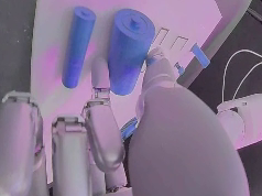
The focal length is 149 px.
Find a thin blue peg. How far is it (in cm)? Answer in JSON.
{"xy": [77, 44], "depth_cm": 8.7}
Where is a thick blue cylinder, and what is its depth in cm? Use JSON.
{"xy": [130, 52], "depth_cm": 10.7}
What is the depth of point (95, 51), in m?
0.12
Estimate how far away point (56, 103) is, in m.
0.14
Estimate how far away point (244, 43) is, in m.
0.59
